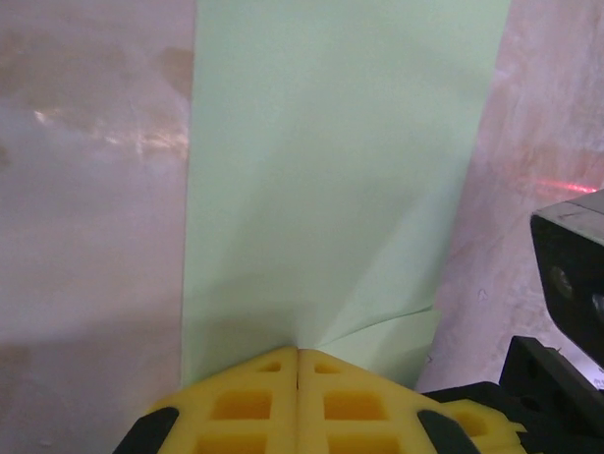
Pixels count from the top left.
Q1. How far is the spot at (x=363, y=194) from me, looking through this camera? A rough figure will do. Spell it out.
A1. four inches

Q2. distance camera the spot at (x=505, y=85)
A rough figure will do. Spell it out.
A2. six inches

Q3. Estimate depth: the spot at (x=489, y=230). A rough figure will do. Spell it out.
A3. seven inches

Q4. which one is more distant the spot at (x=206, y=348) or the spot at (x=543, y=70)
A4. the spot at (x=543, y=70)

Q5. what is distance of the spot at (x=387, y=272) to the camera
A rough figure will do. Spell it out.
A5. five inches

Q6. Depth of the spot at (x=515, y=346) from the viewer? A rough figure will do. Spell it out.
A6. six inches

